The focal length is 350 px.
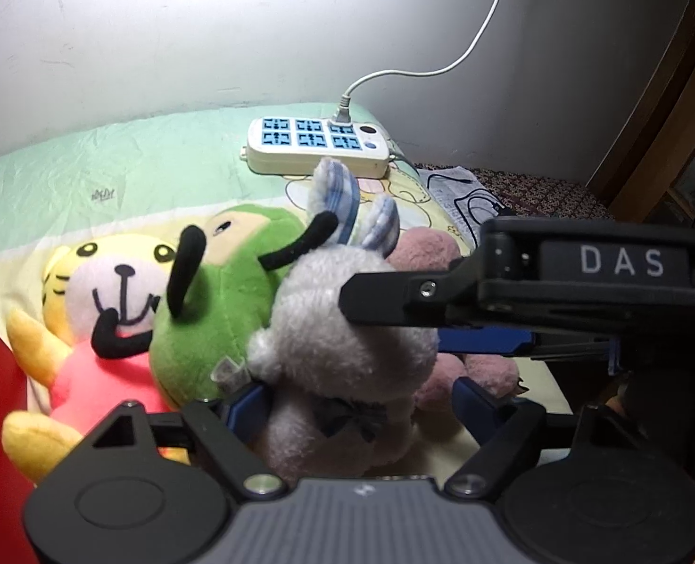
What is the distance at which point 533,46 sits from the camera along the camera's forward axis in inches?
22.80

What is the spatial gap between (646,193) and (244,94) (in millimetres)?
1277

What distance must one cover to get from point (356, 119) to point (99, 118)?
41.8cm

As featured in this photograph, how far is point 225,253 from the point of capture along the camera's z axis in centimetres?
16.2

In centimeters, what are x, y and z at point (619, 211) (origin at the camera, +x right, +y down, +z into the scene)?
(97.8, -27.2, 97.8)

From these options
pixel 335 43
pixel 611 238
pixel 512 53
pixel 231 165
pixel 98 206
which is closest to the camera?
pixel 611 238

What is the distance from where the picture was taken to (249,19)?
1.294 ft

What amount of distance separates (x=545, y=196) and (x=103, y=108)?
39.72 inches

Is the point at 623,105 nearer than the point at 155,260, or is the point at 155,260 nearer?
the point at 155,260

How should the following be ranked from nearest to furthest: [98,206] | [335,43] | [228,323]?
[228,323], [98,206], [335,43]

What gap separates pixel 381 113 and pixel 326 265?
1.873 ft

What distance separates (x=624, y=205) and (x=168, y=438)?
1.399m

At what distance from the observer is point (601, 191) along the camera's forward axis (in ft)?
3.326

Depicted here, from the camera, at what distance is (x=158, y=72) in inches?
15.67

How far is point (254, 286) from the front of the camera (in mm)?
158

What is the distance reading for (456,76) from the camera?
1.966 feet

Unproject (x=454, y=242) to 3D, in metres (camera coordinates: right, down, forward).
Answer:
(0.092, -0.034, 0.295)

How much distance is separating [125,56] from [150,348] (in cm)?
46.9

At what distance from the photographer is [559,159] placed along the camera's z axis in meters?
0.930

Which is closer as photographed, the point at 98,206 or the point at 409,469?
the point at 409,469

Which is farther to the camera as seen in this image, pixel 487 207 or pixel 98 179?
pixel 487 207

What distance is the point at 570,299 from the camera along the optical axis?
62 millimetres

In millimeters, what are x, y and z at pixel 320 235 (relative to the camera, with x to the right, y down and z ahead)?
(-13, -22, 164)
